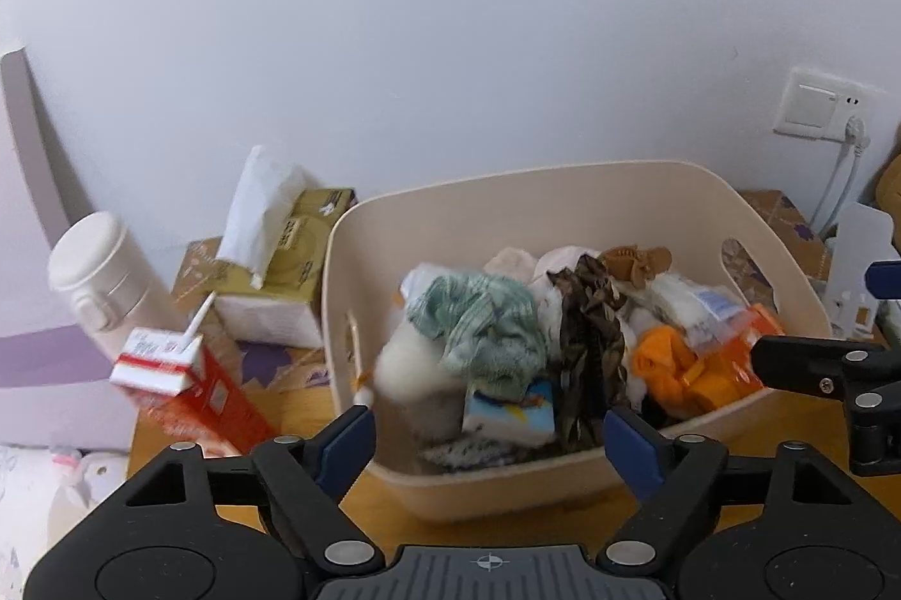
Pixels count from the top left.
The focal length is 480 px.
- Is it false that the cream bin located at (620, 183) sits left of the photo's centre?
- Yes.
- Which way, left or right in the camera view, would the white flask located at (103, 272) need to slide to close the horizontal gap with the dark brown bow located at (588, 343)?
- Right.
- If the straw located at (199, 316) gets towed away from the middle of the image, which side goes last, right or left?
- Right.
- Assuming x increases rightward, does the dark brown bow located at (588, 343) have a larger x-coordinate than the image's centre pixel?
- Yes.
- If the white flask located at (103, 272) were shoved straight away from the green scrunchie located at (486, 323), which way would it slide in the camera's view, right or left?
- Left.
